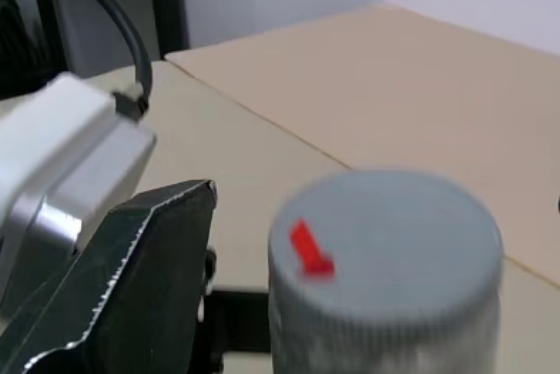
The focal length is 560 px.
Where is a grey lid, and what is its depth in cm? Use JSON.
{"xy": [413, 243], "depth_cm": 10.8}
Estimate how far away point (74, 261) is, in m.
0.067
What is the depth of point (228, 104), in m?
0.575
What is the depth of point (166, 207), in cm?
8.0
